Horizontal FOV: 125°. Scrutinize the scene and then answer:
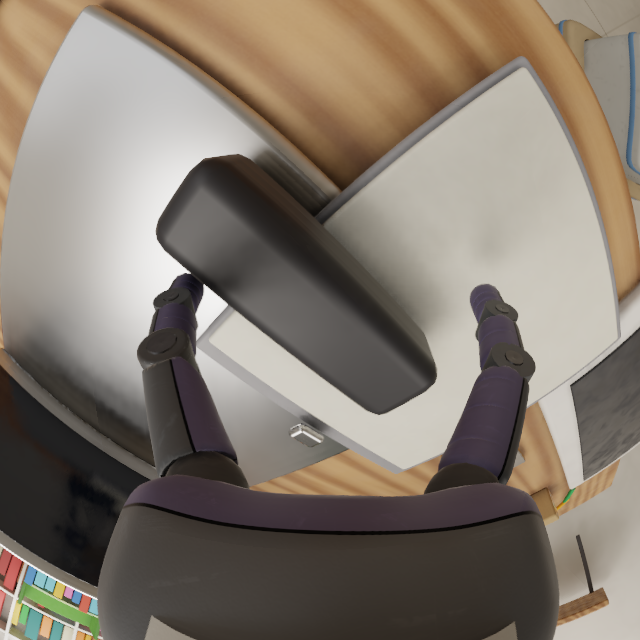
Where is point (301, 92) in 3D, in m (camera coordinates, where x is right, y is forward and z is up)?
(-0.011, 0.133, 0.131)

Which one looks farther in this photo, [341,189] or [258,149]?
[341,189]

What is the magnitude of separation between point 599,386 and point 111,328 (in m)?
0.52

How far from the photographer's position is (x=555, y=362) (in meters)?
0.19

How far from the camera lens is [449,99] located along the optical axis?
128mm

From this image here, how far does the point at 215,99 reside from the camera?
0.400 feet

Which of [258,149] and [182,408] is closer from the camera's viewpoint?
[182,408]

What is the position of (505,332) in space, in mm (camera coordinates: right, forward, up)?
(69, 93, -5)

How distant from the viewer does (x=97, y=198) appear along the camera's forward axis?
152mm

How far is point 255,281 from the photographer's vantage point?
4.51 inches

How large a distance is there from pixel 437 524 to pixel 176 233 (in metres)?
0.12

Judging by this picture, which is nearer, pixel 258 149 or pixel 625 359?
pixel 258 149

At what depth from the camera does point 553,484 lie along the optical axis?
1.497 ft

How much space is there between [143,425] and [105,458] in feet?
0.39

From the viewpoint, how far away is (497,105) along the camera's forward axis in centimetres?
10.3

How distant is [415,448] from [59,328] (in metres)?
0.39

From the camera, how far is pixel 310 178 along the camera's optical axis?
0.488 ft

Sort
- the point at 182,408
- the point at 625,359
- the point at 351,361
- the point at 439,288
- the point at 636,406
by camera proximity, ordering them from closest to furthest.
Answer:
the point at 182,408, the point at 351,361, the point at 439,288, the point at 625,359, the point at 636,406

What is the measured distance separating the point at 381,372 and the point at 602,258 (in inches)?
7.42

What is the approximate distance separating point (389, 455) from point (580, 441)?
0.34m

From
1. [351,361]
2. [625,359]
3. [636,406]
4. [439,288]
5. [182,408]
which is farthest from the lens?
[636,406]

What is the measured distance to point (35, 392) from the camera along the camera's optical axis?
0.910 ft

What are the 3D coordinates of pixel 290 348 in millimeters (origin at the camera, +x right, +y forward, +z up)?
(-14, 134, -13)
